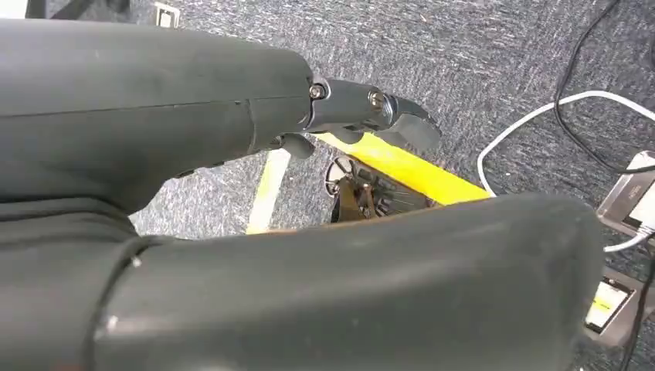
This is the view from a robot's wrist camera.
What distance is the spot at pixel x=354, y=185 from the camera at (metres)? 0.530
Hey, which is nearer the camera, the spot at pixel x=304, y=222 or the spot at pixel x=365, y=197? spot at pixel x=365, y=197
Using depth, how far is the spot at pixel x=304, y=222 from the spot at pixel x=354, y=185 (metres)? 0.181
